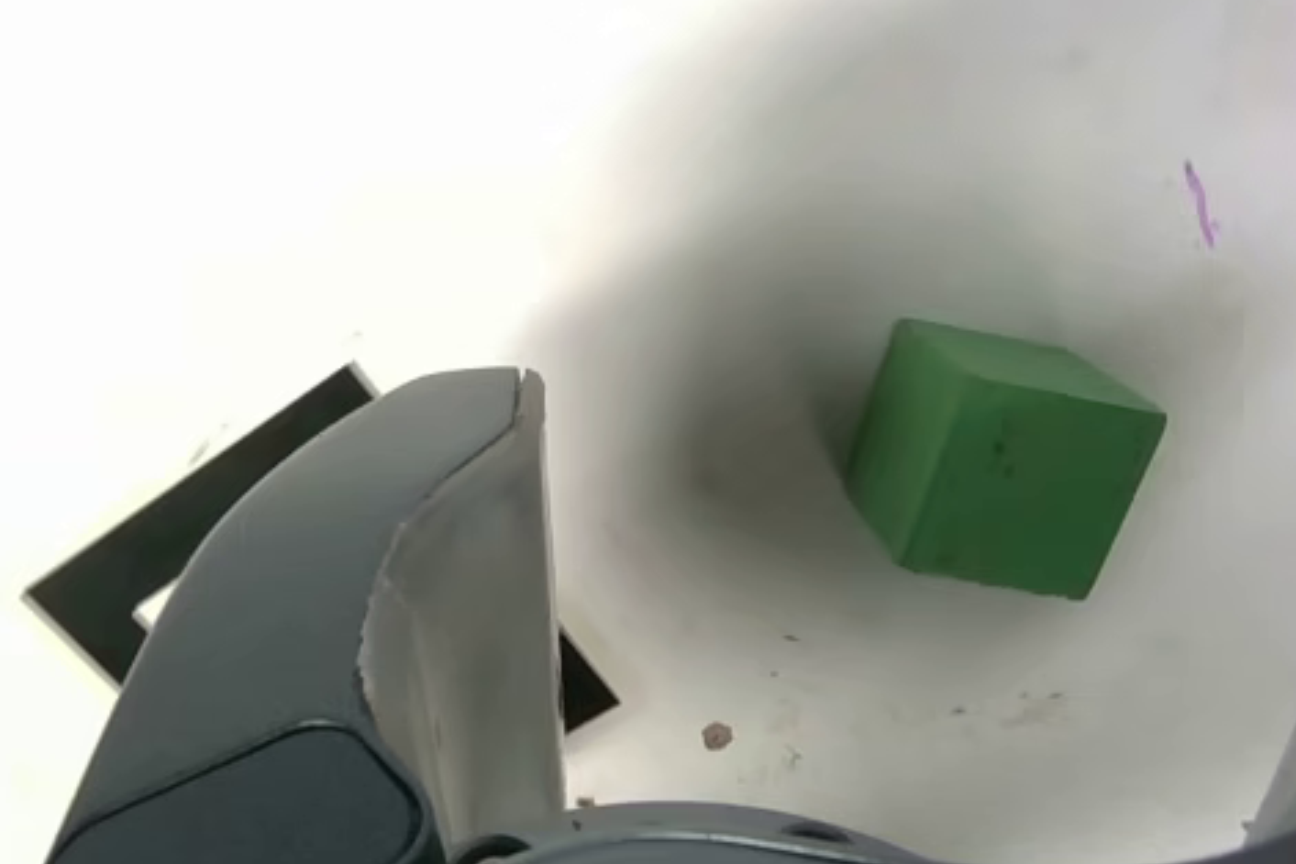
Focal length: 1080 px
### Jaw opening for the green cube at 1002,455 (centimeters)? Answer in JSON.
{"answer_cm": 5.5}

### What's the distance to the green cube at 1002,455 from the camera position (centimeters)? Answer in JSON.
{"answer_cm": 19.6}

